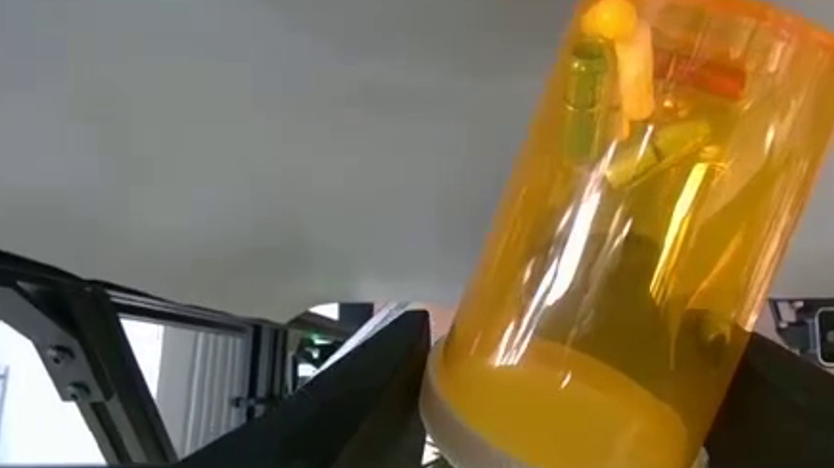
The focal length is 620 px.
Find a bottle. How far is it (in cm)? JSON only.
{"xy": [639, 234], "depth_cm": 7.6}
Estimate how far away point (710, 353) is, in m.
0.078
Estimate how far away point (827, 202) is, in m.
0.212
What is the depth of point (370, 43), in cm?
10.6
